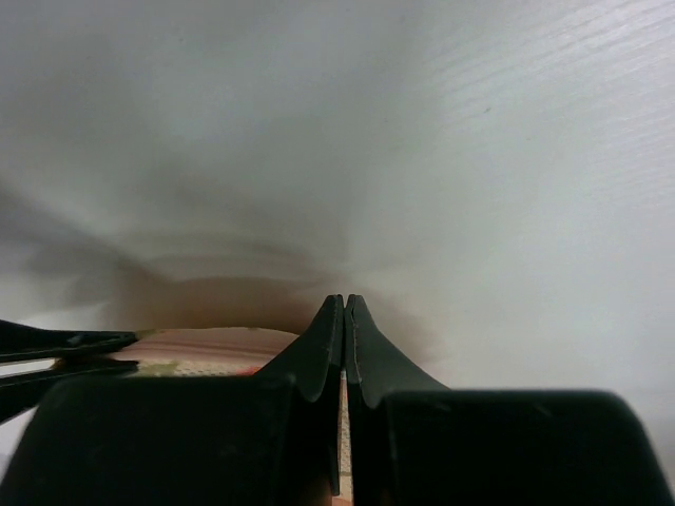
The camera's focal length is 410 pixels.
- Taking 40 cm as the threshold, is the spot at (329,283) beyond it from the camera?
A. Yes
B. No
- B.
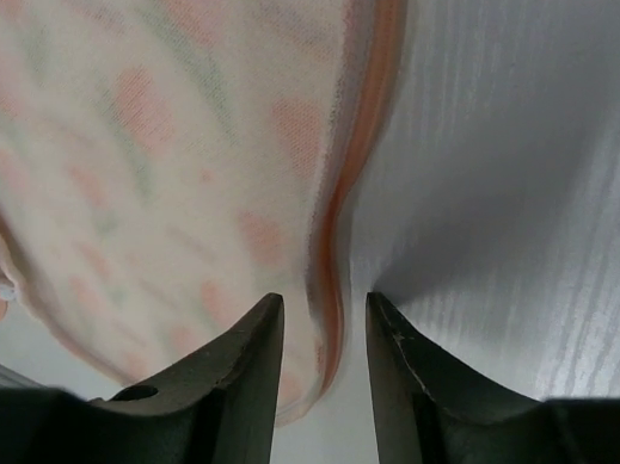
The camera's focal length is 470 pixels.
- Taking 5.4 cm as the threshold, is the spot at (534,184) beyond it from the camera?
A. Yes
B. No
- A.
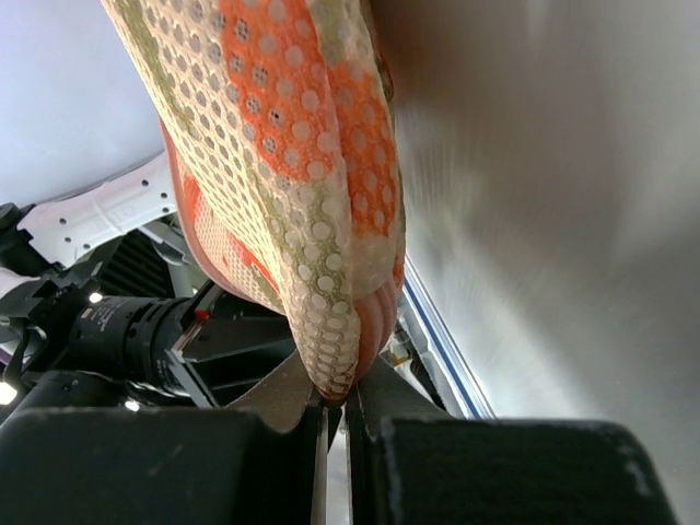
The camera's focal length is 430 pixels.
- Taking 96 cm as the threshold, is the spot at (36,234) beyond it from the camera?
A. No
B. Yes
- A.
